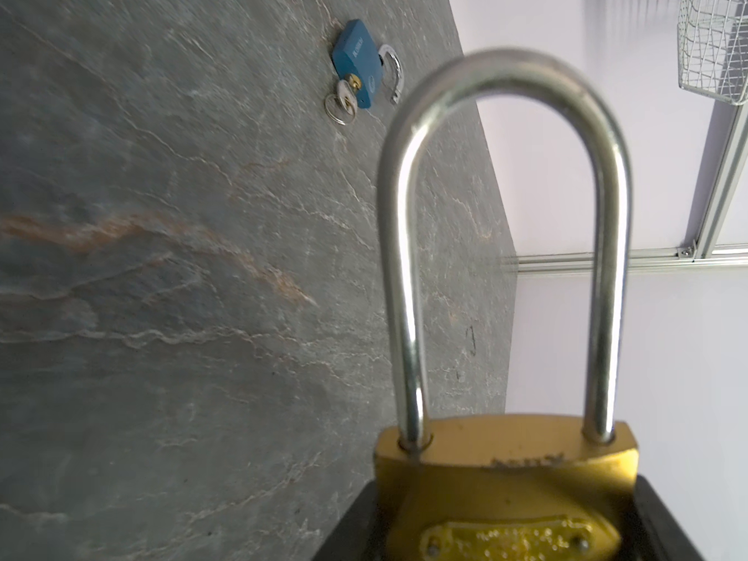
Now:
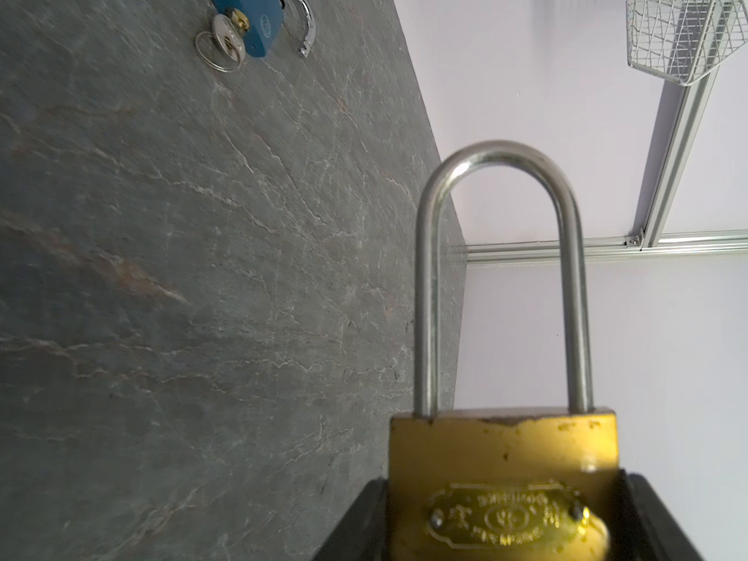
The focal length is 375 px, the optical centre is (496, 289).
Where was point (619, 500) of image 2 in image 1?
on the gripper
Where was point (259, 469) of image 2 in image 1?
[359, 444]
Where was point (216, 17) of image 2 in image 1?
[340, 83]
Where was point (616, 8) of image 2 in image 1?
[667, 30]
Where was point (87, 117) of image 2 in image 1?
[265, 169]
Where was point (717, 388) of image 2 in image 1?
out of view
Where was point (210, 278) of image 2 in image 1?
[331, 286]
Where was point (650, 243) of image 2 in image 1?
[703, 255]
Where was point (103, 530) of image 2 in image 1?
[267, 472]
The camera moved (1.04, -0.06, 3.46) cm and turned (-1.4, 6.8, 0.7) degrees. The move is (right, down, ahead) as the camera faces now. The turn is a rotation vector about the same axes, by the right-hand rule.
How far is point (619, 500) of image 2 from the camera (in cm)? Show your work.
Same point in image 1: it moves with the camera, so can't triangulate
Depth by eye ≈ 8.2 cm
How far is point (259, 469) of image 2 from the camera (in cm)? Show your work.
Same point in image 1: (359, 444)
Lens distortion: small, but non-square pixels can throw off triangulation
Depth by eye ≈ 20.7 cm
